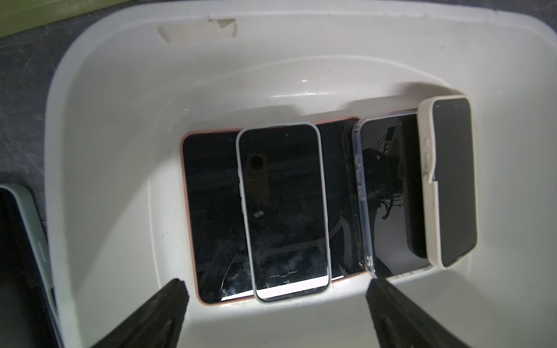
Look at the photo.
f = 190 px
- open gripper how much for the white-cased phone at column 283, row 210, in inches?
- About 2.9 in across.
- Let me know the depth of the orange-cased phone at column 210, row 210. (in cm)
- It's about 16.7 cm away.
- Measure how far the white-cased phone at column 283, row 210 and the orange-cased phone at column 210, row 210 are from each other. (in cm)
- roughly 6.3 cm
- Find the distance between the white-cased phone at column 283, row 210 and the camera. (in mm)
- Close to 170 mm.
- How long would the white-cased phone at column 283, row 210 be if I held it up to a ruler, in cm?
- I'd put the white-cased phone at column 283, row 210 at 14.4 cm.
